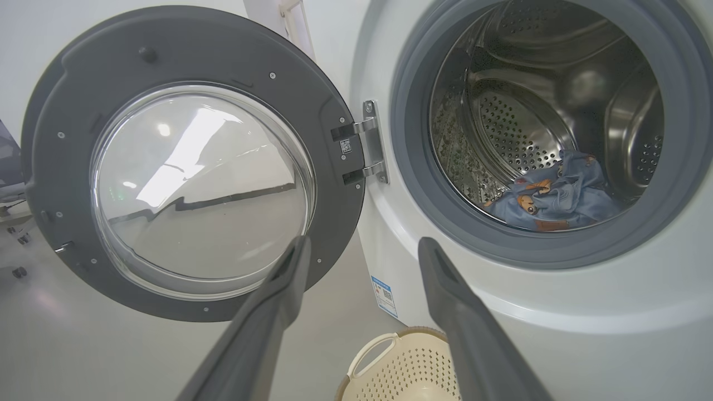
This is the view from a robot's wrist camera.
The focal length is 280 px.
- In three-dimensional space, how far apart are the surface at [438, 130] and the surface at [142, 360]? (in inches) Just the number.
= 36
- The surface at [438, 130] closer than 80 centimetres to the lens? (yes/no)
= Yes
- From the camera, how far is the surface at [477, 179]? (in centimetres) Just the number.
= 57
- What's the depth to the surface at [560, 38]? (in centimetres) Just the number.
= 44
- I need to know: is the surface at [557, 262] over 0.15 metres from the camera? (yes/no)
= Yes
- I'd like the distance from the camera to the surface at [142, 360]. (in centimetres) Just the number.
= 68
